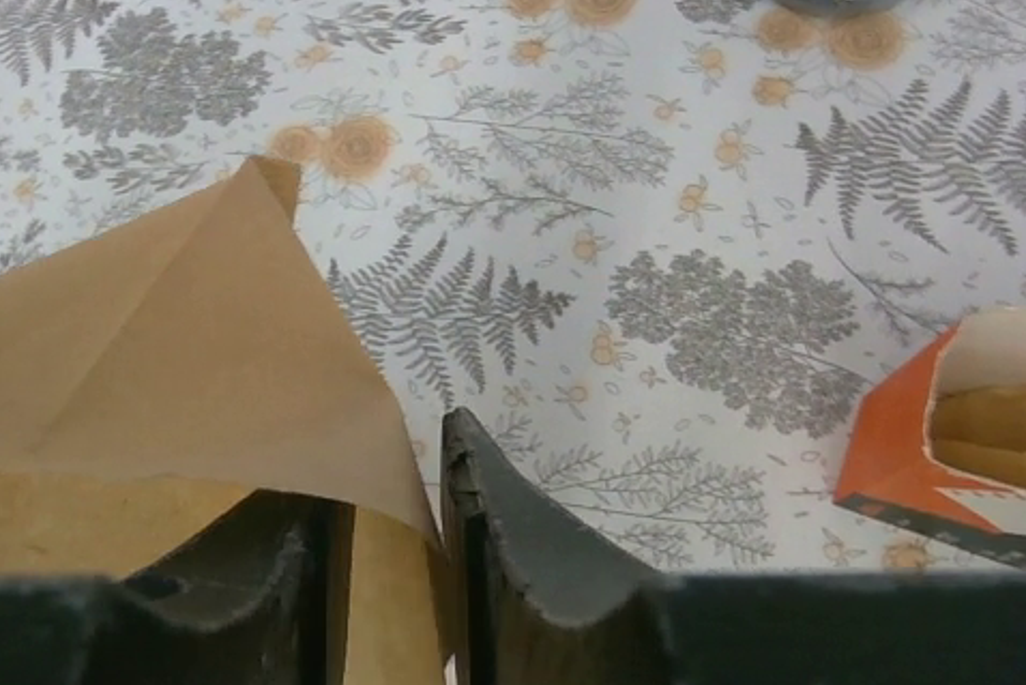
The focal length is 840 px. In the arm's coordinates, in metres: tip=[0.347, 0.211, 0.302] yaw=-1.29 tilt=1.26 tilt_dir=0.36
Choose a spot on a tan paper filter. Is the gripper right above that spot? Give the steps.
Tan paper filter: at (170, 368)
Spot straight below the gripper: (396, 428)
Gap right in the picture ≈ -0.024 m
Gap up in the picture ≈ 0.001 m
Picture right, in the arm's axes = (cos(yaw), sin(yaw)) = (cos(-1.29), sin(-1.29)) = (0.277, -0.961)
Picture up, in the arm's axes = (-sin(yaw), cos(yaw)) = (0.961, 0.277)
Move = gap right × picture right + gap up × picture up = -0.024 × (0.277, -0.961) + 0.001 × (0.961, 0.277) = (-0.006, 0.023) m
New position = tip + move = (0.347, 0.211) + (-0.006, 0.023) = (0.341, 0.234) m
Distance to move = √((-0.006)² + 0.023²) = 0.024 m
Lined up (within 0.02 m)? 0.024 ≥ 0.02, so no
